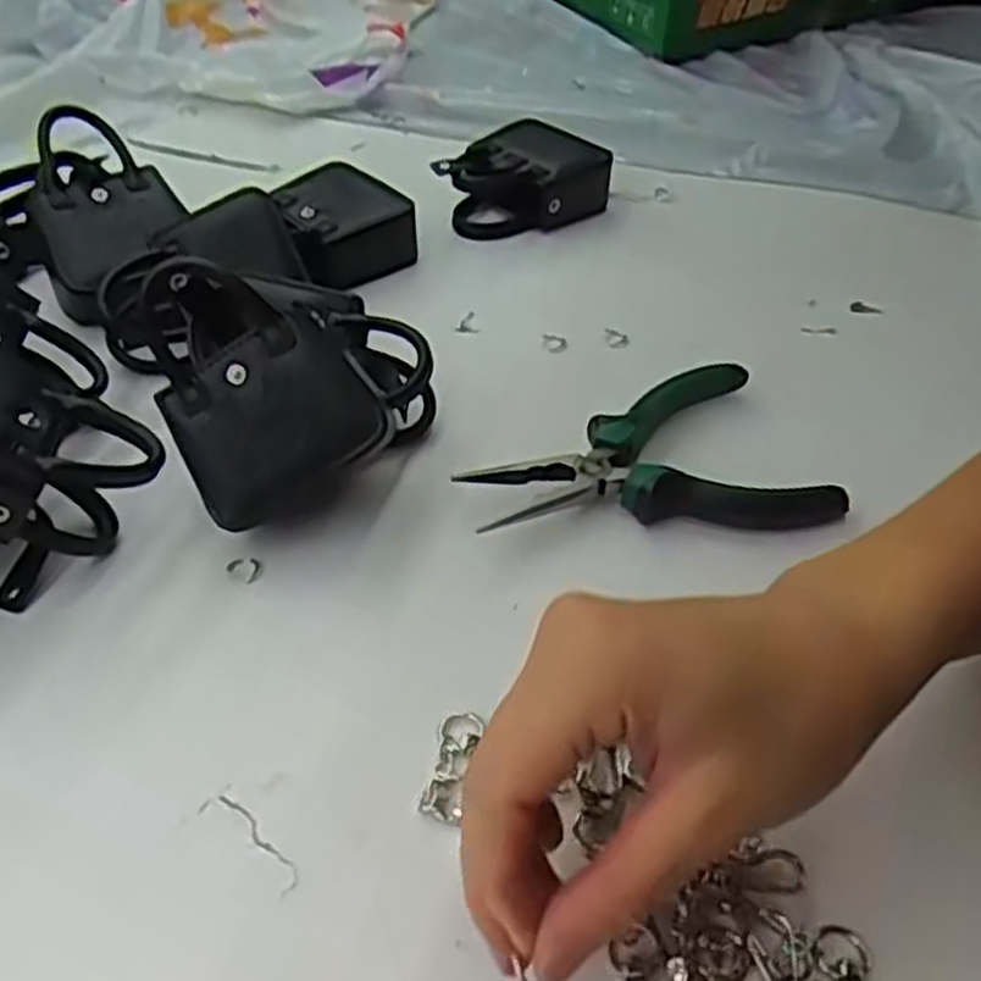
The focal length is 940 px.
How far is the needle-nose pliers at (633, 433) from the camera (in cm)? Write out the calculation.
Opposite edges: (488, 524), (840, 519)
True span across the view ≈ 15.2 cm
Span in the image = √((840 − 488)² + (524 − 519)²) = 352 px
Distance = focal length × true span / span in the image = 940 × 15.2 / 352 = 40.6 cm
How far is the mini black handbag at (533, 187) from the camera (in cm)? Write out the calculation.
Opposite edges: (452, 216), (613, 156)
True span across the view ≈ 10.3 cm
Span in the image = √((613 − 452)² + (216 − 156)²) = 172 px
Distance = focal length × true span / span in the image = 940 × 10.3 / 172 = 56.3 cm
